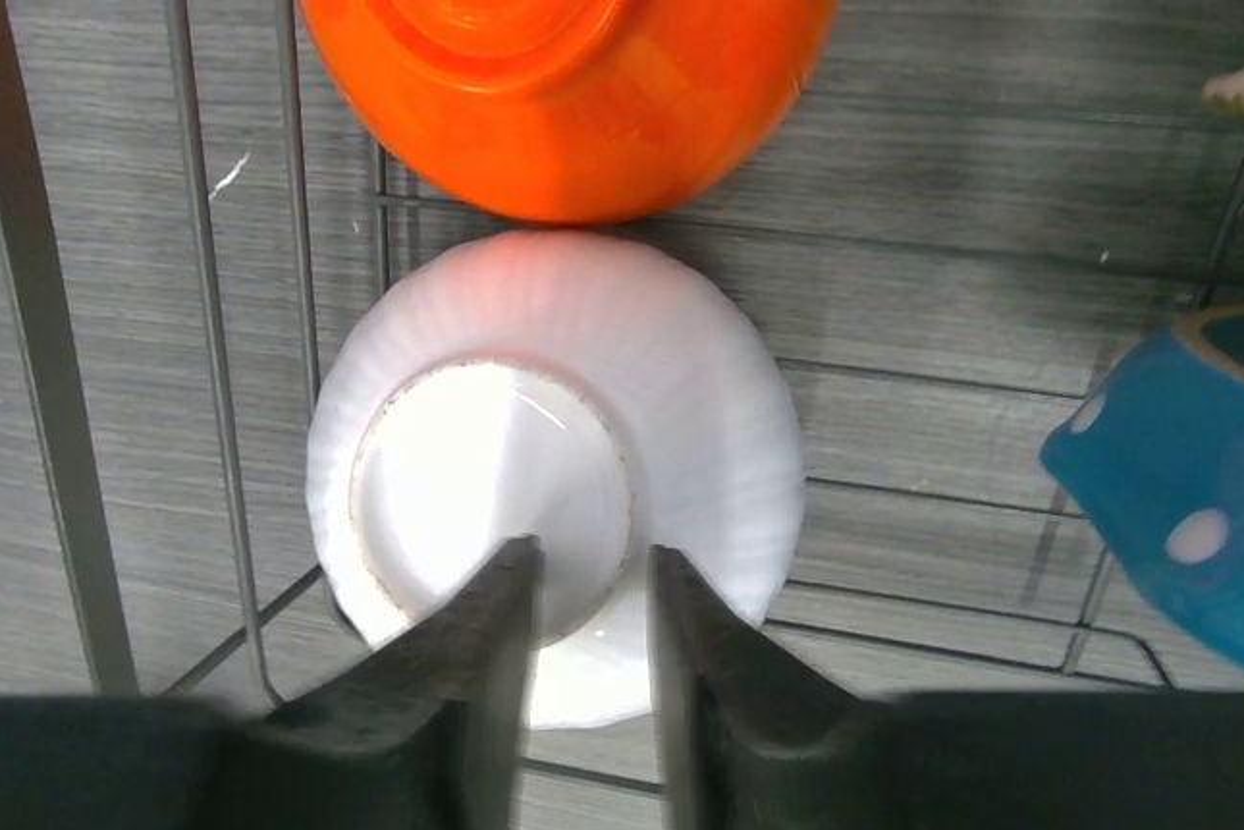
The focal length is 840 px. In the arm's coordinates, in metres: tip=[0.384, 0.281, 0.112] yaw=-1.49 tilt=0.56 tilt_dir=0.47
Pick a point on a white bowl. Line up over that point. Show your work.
White bowl: pixel (556, 404)
Going straight down, the gripper lands at: (587, 560)
Error right in the image ≈ -0.006 m
Error up in the image ≈ 0.029 m
Image right, in the arm's axes = (cos(yaw), sin(yaw)) = (cos(-1.49), sin(-1.49)) = (0.081, -0.997)
Image up, in the arm's axes = (-sin(yaw), cos(yaw)) = (0.997, 0.081)
Move = error right * image right + error up * image up = -0.006 * (0.081, -0.997) + 0.029 * (0.997, 0.081) = (0.028, 0.008) m
Goal = tip + move = (0.384, 0.281) + (0.028, 0.008) = (0.412, 0.289) m
Distance to move = sqrt(0.028^2 + 0.008^2) = 0.029 m
Lined up before moving (within 0.02 m)? 0.029 >= 0.02, so no
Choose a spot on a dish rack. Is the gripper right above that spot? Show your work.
Dish rack: pixel (74, 522)
Going straight down, the gripper lands at: (587, 560)
Error right in the image ≈ -0.094 m
Error up in the image ≈ 0.004 m
Image right, in the arm's axes = (cos(yaw), sin(yaw)) = (cos(-1.49), sin(-1.49)) = (0.081, -0.997)
Image up, in the arm's axes = (-sin(yaw), cos(yaw)) = (0.997, 0.081)
Move = error right * image right + error up * image up = -0.094 * (0.081, -0.997) + 0.004 * (0.997, 0.081) = (-0.004, 0.094) m
Goal = tip + move = (0.384, 0.281) + (-0.004, 0.094) = (0.380, 0.375) m
Distance to move = sqrt((-0.004)^2 + 0.094^2) = 0.094 m
Lined up (within 0.02 m)? 0.094 >= 0.02, so no
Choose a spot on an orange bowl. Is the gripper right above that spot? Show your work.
Orange bowl: pixel (573, 110)
Going straight down, the gripper lands at: (587, 560)
Error right in the image ≈ -0.008 m
Error up in the image ≈ 0.075 m
Image right, in the arm's axes = (cos(yaw), sin(yaw)) = (cos(-1.49), sin(-1.49)) = (0.081, -0.997)
Image up, in the arm's axes = (-sin(yaw), cos(yaw)) = (0.997, 0.081)
Move = error right * image right + error up * image up = -0.008 * (0.081, -0.997) + 0.075 * (0.997, 0.081) = (0.074, 0.014) m
Goal = tip + move = (0.384, 0.281) + (0.074, 0.014) = (0.458, 0.295) m
Distance to move = sqrt(0.074^2 + 0.014^2) = 0.075 m
Lined up (within 0.02 m)? 0.075 >= 0.02, so no
